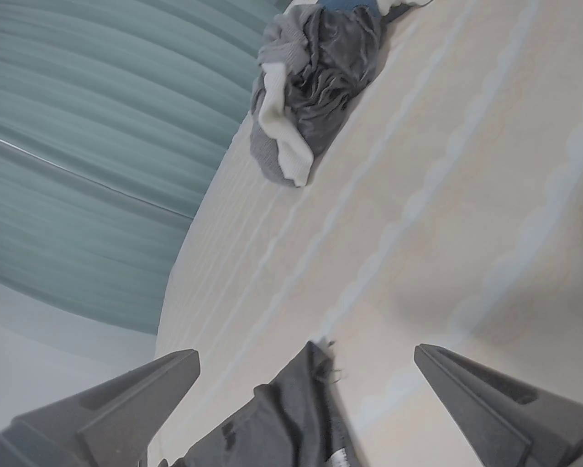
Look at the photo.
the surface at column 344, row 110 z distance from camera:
0.270 m
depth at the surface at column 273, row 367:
0.227 m
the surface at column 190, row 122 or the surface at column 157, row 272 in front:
The surface at column 190, row 122
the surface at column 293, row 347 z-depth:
0.211 m
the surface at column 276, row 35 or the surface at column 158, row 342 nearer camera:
The surface at column 276, row 35
